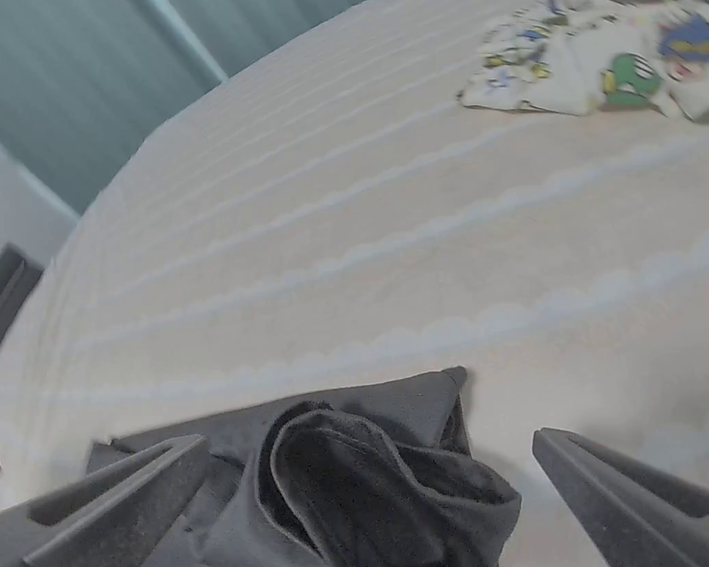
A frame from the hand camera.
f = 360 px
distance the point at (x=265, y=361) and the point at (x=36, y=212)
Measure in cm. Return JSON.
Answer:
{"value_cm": 253.3}
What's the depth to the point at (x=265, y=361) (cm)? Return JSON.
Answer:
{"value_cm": 23.4}
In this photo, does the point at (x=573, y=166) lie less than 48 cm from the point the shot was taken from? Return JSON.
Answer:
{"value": true}
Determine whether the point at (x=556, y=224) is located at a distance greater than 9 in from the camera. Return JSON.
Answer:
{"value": false}
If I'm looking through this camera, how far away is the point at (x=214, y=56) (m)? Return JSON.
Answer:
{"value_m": 1.299}
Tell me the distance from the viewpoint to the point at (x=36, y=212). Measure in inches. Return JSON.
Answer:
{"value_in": 69.8}
